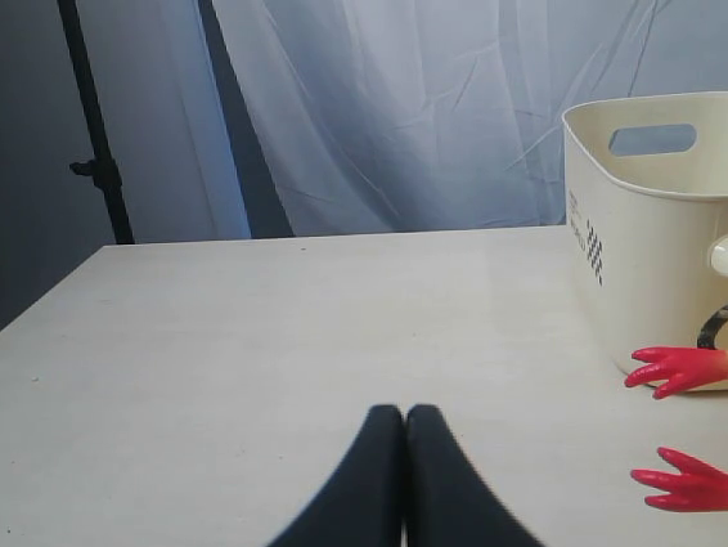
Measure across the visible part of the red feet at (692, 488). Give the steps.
Real span ≈ 2.1 cm
Edge pixels: (687, 511), (700, 461)
Span in pixels = √((700 − 687)² + (511 − 461)²) = 52 px
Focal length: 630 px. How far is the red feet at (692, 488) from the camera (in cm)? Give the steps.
Depth = focal length × real span / span in pixels = 630 × 2.1 / 52 = 25.4 cm
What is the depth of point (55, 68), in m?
0.923
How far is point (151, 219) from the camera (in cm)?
110.7
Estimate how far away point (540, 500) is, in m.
0.356
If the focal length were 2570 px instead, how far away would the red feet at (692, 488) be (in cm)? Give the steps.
Depth = focal length × real span / span in pixels = 2570 × 2.1 / 52 = 103.8 cm
